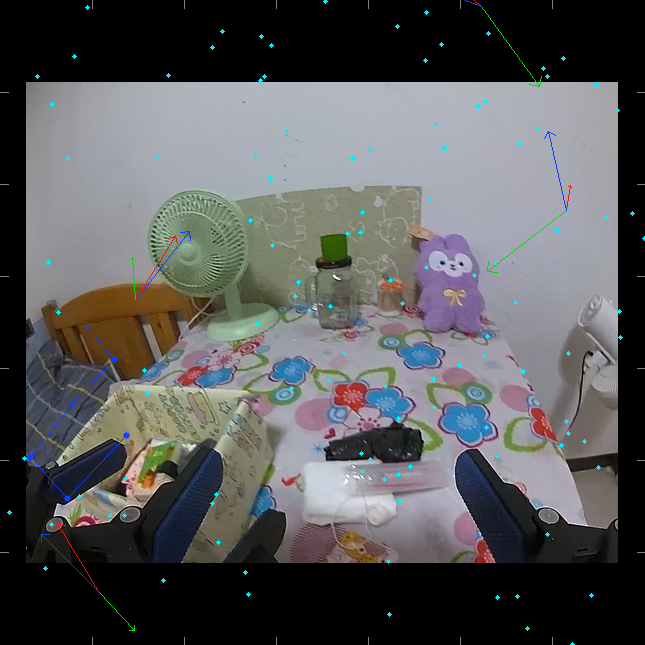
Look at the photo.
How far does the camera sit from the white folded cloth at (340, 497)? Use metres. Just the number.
0.236

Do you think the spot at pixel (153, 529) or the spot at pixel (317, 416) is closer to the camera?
spot at pixel (153, 529)

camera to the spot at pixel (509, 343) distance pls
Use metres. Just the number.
0.699

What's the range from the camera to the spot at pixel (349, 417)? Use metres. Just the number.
0.381

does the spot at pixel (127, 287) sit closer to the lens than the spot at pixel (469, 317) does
No

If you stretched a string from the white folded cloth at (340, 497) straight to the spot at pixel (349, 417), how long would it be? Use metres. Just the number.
0.150

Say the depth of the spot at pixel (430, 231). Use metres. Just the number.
0.637

